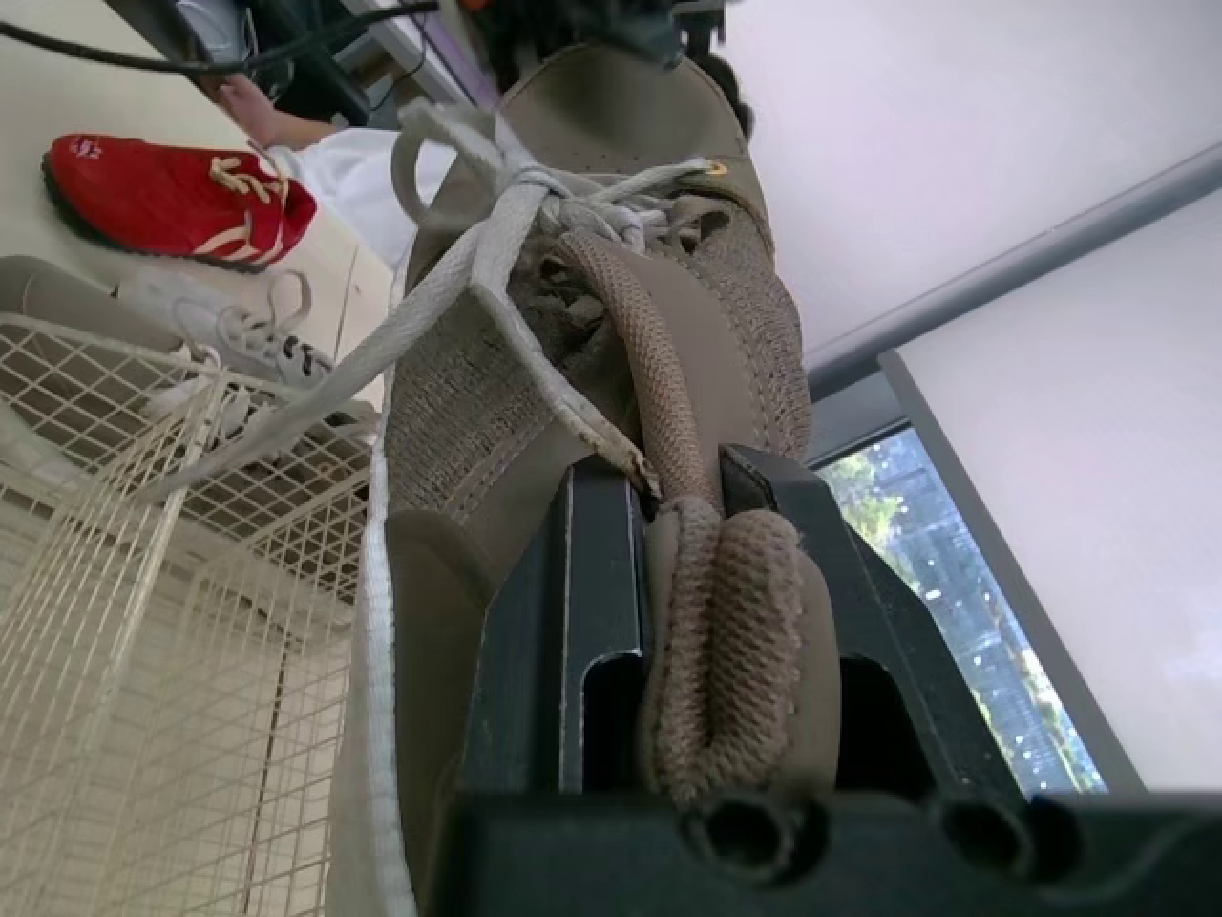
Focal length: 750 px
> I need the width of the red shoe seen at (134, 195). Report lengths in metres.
about 0.069 metres
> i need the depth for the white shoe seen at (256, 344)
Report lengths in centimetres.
about 43.7 centimetres
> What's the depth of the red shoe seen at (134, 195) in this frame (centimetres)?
about 42.8 centimetres
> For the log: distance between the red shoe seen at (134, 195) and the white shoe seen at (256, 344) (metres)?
about 0.109 metres
